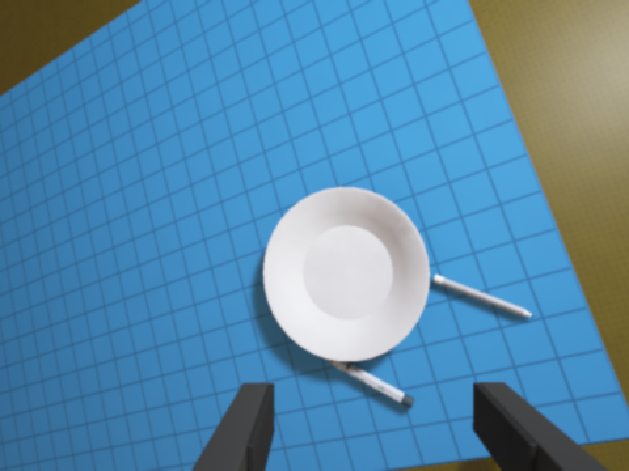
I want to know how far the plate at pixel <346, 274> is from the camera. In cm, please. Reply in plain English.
Seen from the camera, the plate at pixel <346, 274> lies at a depth of 42.2 cm.
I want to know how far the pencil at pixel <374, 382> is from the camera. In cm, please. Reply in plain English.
Seen from the camera, the pencil at pixel <374, 382> lies at a depth of 39.9 cm.
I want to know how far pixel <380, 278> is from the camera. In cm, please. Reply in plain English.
Seen from the camera, pixel <380, 278> lies at a depth of 40.8 cm.
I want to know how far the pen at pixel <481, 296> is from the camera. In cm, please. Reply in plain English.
Seen from the camera, the pen at pixel <481, 296> lies at a depth of 36.7 cm.
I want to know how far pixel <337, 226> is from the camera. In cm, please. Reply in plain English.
Seen from the camera, pixel <337, 226> lies at a depth of 42.9 cm.
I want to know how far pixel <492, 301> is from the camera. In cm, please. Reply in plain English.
Seen from the camera, pixel <492, 301> lies at a depth of 36.3 cm.
